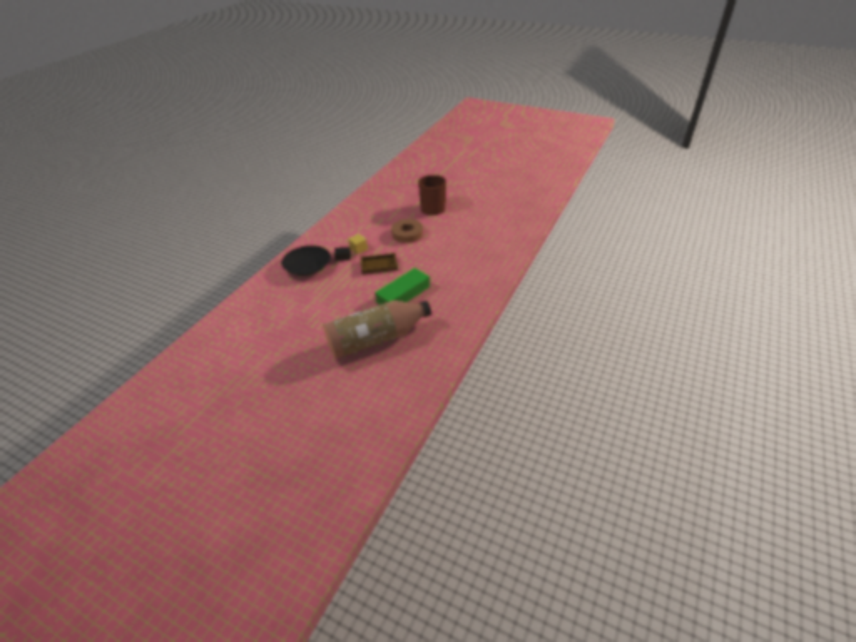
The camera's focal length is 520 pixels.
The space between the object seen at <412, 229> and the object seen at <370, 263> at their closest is 5.4 centimetres.
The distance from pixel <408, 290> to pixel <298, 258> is 28.4 centimetres.
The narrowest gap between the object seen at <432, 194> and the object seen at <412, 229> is 5.6 centimetres.
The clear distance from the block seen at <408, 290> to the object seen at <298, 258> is 14.5 centimetres.
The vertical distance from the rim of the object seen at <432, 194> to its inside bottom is 6.9 centimetres.
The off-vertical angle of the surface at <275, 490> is 90 deg.
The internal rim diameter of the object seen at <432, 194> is 5.9 centimetres.
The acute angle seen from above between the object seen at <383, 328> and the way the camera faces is 67 deg.
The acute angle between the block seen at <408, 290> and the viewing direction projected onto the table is 47 deg.
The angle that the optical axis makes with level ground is 43 deg.
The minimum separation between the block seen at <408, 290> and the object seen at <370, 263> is 4.4 centimetres.
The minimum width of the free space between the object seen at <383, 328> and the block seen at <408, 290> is 2.0 centimetres.
